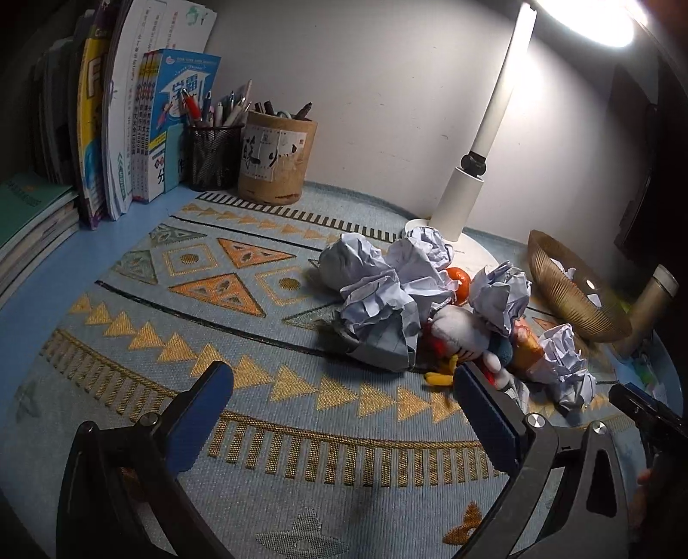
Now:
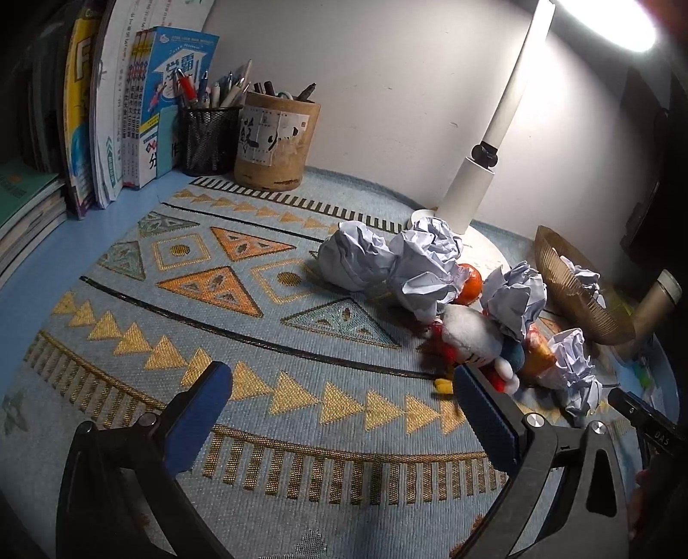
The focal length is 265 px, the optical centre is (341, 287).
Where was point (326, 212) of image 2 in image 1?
[324, 223]
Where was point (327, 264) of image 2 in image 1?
[327, 271]
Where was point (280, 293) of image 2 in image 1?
[281, 297]
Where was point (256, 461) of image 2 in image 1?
[258, 443]
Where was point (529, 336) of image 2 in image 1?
[516, 331]
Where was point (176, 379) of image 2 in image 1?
[187, 371]
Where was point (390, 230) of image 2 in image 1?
[385, 240]
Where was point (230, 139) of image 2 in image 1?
[233, 156]
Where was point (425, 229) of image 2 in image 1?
[418, 238]
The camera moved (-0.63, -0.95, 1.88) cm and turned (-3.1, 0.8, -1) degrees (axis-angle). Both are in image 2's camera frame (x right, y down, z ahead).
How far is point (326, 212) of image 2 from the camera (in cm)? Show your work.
Same point in image 1: (324, 223)
Lens distortion: small
Corrected for the turn = (324, 223) rotated by (3.1, -0.8, 1) degrees = (321, 207)
Disparity in x = 321 - 326 = -5 px, too small to triangulate
Estimated depth ≈ 30.8 cm
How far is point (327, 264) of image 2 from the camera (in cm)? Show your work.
Same point in image 1: (327, 271)
Lens distortion: small
Corrected for the turn = (327, 271) rotated by (3.1, -0.8, 1) degrees = (324, 256)
Disparity in y = 256 - 264 = -8 px, too small to triangulate
Estimated depth ≈ 20.0 cm
